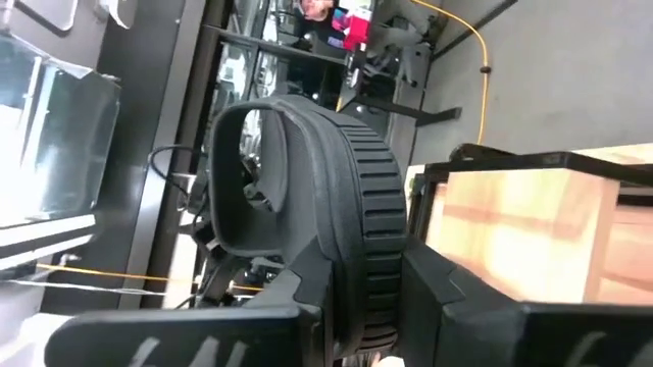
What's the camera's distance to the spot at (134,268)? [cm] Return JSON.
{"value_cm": 327.9}
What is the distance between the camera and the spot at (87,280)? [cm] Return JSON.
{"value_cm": 302.7}
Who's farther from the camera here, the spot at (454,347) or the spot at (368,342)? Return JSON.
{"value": "spot at (368,342)"}
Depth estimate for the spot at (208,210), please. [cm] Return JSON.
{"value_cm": 46.7}
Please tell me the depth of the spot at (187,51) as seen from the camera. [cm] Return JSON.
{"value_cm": 342.8}
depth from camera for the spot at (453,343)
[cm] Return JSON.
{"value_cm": 6.1}
